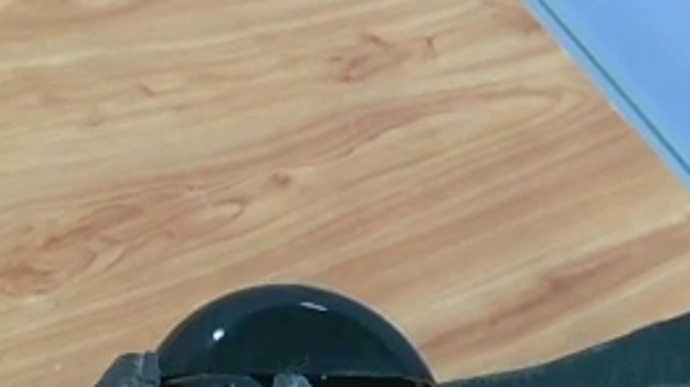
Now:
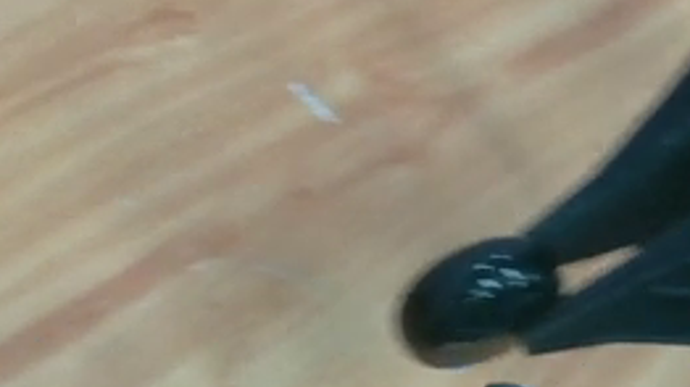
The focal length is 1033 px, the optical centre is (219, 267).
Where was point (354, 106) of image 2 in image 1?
hidden
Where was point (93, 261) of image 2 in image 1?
out of view
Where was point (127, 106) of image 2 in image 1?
out of view
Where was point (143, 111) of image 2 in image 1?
out of view
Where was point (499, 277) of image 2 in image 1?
moved
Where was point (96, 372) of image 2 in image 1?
out of view
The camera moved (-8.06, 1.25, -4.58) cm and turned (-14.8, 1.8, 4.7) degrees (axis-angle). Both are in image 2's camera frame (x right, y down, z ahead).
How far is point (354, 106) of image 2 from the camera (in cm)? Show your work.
Same point in image 1: hidden, so can't triangulate
Depth by eye ≈ 49.0 cm
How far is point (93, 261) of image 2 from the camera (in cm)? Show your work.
Same point in image 1: out of view, so can't triangulate
Depth by eye ≈ 42.0 cm
